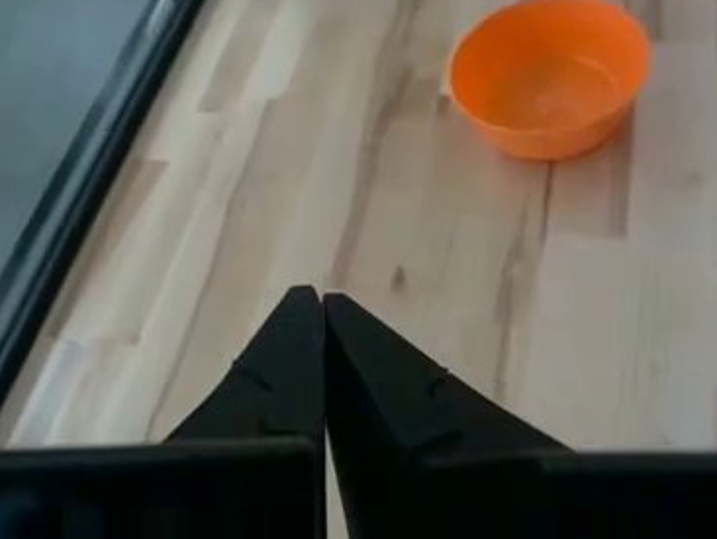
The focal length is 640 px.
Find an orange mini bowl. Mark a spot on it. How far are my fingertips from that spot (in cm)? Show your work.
Where the fingertips would meet: pixel (329, 320), depth: about 11.0 cm
Orange mini bowl: pixel (549, 63), depth: about 45.1 cm
Ahead = object depth - fingertip depth = 45.1 - 11.0 = 34.1 cm
Right of the fingertips: about 18.9 cm
Down from the fingertips: about -12.3 cm
Distance = sqrt(ahead^2 + right^2 + down^2) = sqrt(34.1^2 + 18.9^2 + (-12.3)^2) = 40.9 cm
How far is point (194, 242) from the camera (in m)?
0.494
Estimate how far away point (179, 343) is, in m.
0.450
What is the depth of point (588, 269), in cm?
36.8
